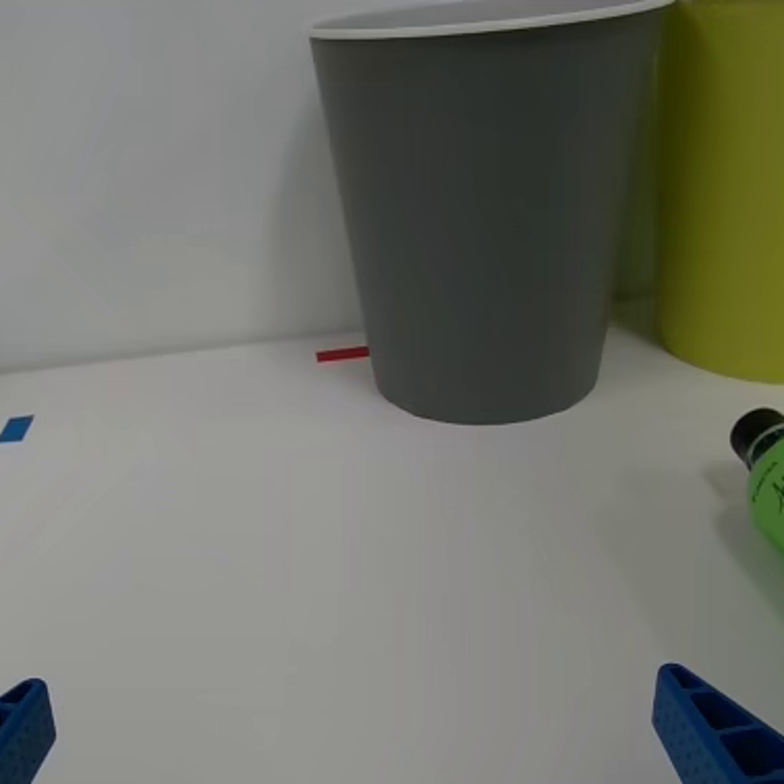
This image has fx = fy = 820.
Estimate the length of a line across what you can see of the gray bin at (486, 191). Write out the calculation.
Actual span ≈ 28.2 cm
Edges: (489, 3), (526, 418)
Apparent span = √((526 − 489)² + (418 − 3)²) = 417 px
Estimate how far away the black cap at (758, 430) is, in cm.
39.6
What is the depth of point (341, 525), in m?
0.44
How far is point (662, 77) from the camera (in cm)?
49.3
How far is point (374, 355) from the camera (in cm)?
55.5
